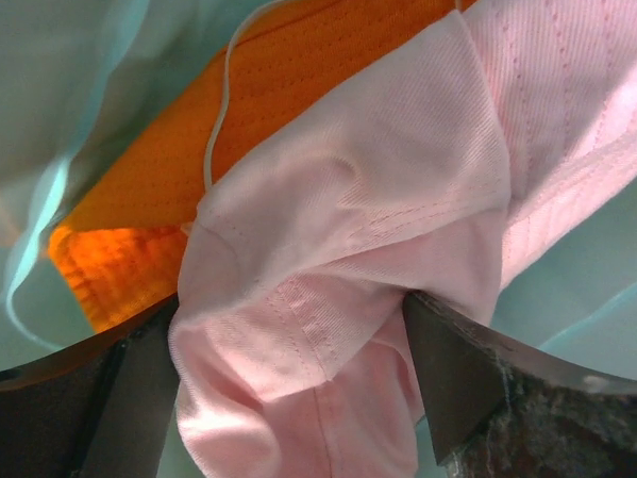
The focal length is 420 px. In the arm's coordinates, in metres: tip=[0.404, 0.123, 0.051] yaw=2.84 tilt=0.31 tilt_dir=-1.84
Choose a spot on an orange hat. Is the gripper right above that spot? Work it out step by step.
Orange hat: at (308, 82)
Where the gripper would land: (298, 298)
Offset right in the image ≈ 0.003 m
Offset up in the image ≈ 0.070 m
Image right, in the arm's axes = (cos(yaw), sin(yaw)) = (cos(2.84), sin(2.84)) = (-0.955, 0.297)
Image up, in the arm's axes = (-sin(yaw), cos(yaw)) = (-0.297, -0.955)
Move = offset right × image right + offset up × image up = 0.003 × (-0.955, 0.297) + 0.070 × (-0.297, -0.955) = (-0.024, -0.066) m
New position = tip + move = (0.404, 0.123) + (-0.024, -0.066) = (0.380, 0.057) m
Length of the move = √((-0.024)² + (-0.066)²) = 0.070 m
Lined up (within 0.02 m)? 0.070 ≥ 0.02, so no
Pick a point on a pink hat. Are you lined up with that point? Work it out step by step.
Pink hat: at (287, 312)
Where the gripper would land: (298, 298)
Offset right in the image ≈ -0.002 m
Offset up in the image ≈ 0.014 m, ignoring height (the point only appears below the landing spot because of the viewpoint)
Image right, in the arm's axes = (cos(yaw), sin(yaw)) = (cos(2.84), sin(2.84)) = (-0.955, 0.297)
Image up, in the arm's axes = (-sin(yaw), cos(yaw)) = (-0.297, -0.955)
Move = offset right × image right + offset up × image up = -0.002 × (-0.955, 0.297) + 0.014 × (-0.297, -0.955) = (-0.002, -0.014) m
New position = tip + move = (0.404, 0.123) + (-0.002, -0.014) = (0.402, 0.109) m
Length of the move = √((-0.002)² + (-0.014)²) = 0.014 m
Lined up (within 0.02 m)? 0.014 < 0.02, so yes
